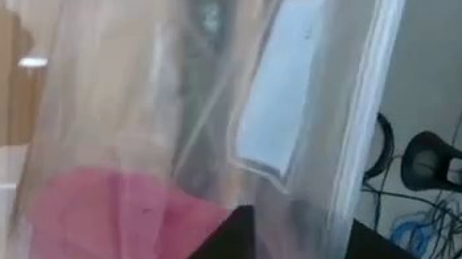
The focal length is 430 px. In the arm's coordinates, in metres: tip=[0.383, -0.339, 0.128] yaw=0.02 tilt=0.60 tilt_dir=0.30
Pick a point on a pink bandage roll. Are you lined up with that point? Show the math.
Pink bandage roll: at (123, 249)
Spot straight below the gripper: (136, 147)
Gap right in the picture ≈ -0.020 m
Gap up in the picture ≈ -0.034 m
Picture right, in the arm's axes = (cos(yaw), sin(yaw)) = (cos(0.02), sin(0.02)) = (1.000, 0.020)
Picture up, in the arm's axes = (-sin(yaw), cos(yaw)) = (-0.020, 1.000)
Move = gap right · picture right + gap up · picture up = -0.020 · (1.000, 0.020) + (-0.034) · (-0.020, 1.000) = (-0.019, -0.034) m
Target = tip + move = (0.383, -0.339) + (-0.019, -0.034) = (0.364, -0.373) m
Distance to move = √((-0.019)² + (-0.034)²) = 0.039 m
Lined up (within 0.02 m)? 0.039 ≥ 0.02, so no
